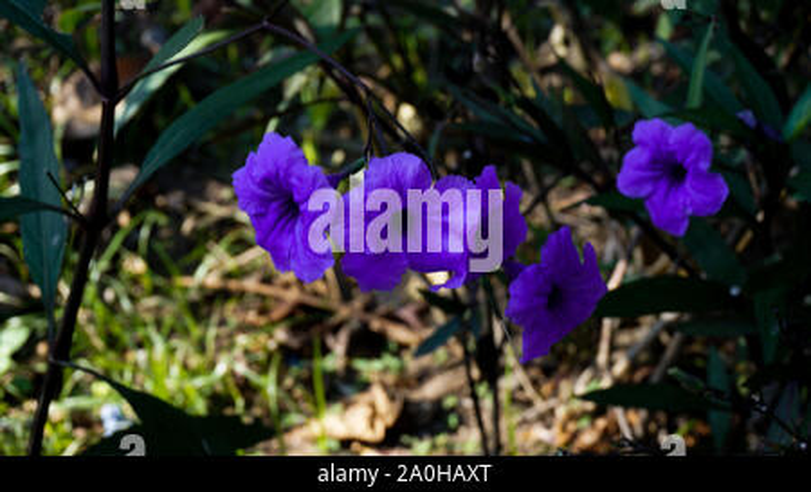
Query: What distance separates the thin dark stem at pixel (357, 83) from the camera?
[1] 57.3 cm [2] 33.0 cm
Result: [2] 33.0 cm
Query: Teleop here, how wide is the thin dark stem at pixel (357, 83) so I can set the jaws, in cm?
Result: 0.2 cm.
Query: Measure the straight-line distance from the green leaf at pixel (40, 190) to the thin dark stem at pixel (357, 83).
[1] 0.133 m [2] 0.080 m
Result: [1] 0.133 m
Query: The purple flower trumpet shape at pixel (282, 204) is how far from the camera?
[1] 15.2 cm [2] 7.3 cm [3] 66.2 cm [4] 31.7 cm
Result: [4] 31.7 cm
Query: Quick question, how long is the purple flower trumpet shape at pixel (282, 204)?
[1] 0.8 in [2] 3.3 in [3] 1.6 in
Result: [3] 1.6 in
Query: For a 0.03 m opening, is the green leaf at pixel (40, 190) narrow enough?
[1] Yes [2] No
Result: [1] Yes
